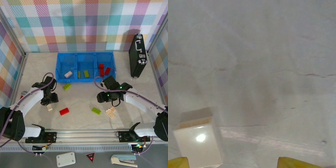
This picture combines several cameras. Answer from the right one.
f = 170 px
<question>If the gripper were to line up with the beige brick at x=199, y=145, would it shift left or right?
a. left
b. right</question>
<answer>a.</answer>
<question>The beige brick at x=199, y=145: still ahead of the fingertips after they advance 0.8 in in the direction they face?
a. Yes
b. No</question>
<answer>a.</answer>
